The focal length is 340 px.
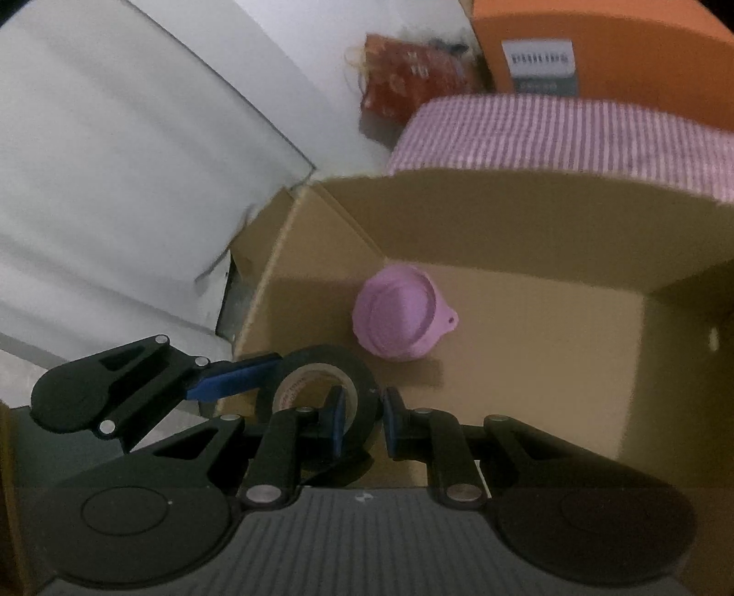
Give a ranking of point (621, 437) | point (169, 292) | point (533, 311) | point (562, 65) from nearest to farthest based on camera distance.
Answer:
point (621, 437)
point (533, 311)
point (562, 65)
point (169, 292)

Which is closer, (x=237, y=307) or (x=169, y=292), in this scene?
(x=169, y=292)

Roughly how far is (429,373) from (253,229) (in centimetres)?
96.2

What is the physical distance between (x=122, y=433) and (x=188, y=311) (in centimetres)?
100.1

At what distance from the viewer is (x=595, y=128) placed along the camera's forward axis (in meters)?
0.217

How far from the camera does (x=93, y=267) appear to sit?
2.264ft

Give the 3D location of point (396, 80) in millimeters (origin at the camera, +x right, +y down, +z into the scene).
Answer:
(69, -539, 663)

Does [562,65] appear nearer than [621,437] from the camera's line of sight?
No

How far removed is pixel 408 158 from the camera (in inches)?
12.43

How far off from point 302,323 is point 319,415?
120 mm

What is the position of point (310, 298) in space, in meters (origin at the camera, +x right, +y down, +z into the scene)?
(-0.036, -0.009, 0.216)

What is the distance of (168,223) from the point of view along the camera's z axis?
849 mm

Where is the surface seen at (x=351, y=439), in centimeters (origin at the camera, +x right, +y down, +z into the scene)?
(-0.6, 4.8, 12.4)

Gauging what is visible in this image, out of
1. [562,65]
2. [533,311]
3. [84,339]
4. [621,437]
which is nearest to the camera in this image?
[621,437]

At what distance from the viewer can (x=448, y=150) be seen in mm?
293

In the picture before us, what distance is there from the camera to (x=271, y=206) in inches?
41.00

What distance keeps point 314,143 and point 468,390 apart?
95.6 cm

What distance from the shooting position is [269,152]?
99.0 cm

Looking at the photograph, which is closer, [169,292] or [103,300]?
[103,300]

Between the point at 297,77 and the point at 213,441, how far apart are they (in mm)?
861

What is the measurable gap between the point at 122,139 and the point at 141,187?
0.503 ft

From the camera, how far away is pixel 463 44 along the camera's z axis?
802 mm

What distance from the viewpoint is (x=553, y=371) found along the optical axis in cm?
18.8
